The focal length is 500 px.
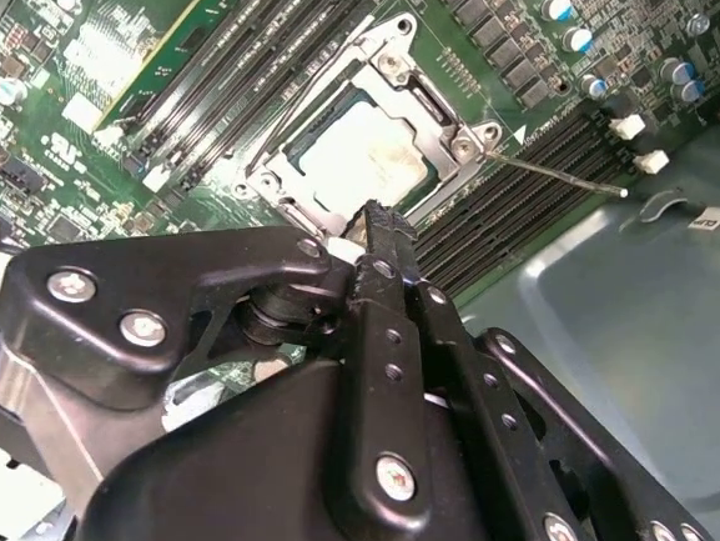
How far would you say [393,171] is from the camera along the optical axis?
0.679 ft

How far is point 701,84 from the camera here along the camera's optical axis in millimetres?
198

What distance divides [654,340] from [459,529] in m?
0.138

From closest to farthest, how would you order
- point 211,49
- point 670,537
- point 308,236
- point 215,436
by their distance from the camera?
point 215,436 → point 670,537 → point 308,236 → point 211,49

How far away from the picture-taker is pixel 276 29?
18.2 cm

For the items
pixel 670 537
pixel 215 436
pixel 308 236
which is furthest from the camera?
pixel 308 236

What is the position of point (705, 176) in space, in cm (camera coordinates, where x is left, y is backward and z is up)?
(-13.7, -19.9, 3.7)

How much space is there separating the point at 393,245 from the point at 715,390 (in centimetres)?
10.5

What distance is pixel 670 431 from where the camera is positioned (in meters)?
0.150

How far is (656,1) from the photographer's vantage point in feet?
0.608

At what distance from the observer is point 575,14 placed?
7.32 inches

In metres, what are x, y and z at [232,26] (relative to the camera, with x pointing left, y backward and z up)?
(0.047, -0.180, 0.090)

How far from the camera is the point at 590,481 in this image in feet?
0.316

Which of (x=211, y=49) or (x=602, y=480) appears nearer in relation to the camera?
(x=602, y=480)

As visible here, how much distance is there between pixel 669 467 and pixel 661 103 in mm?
144

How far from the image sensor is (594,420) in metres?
0.108

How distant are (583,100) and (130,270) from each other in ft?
0.629

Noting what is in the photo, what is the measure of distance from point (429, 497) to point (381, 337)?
32 millimetres

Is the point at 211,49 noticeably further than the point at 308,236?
Yes

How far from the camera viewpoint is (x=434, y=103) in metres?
0.197

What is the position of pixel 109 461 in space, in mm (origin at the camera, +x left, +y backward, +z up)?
(31, -61, -24)

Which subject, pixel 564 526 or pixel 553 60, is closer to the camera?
pixel 564 526
